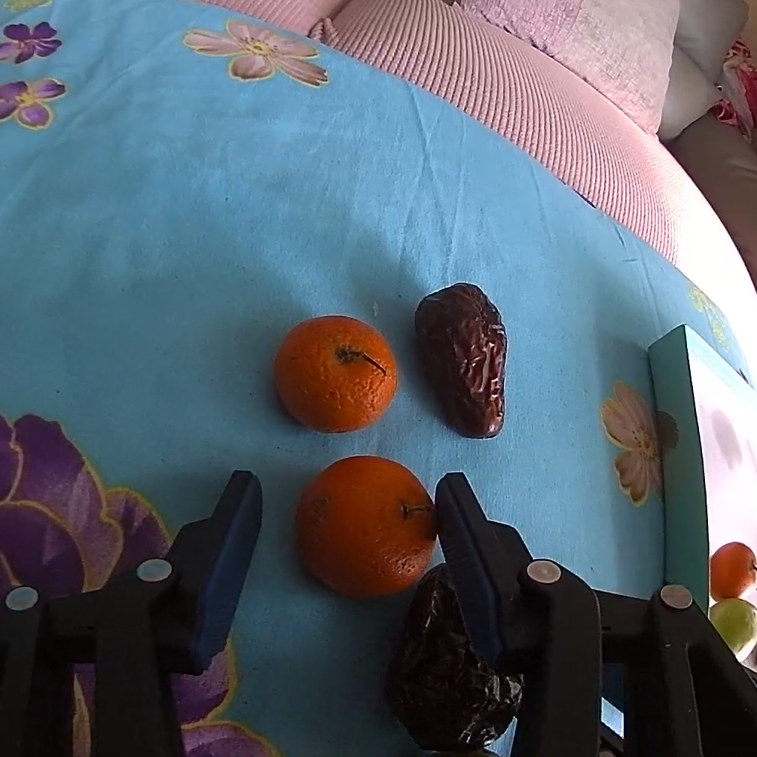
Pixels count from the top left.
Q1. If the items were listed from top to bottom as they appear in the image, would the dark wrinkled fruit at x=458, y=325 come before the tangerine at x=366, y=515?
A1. yes

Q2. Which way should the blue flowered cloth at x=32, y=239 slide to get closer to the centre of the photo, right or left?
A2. right

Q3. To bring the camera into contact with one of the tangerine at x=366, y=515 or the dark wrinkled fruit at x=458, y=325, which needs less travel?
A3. the tangerine

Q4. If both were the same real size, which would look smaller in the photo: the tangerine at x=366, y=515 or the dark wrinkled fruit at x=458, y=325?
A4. the dark wrinkled fruit

